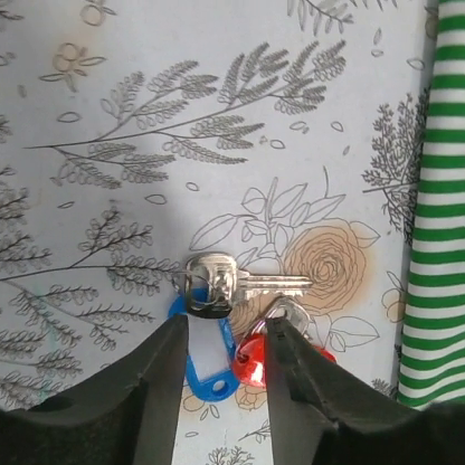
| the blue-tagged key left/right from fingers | 0.4 centimeters to the left |
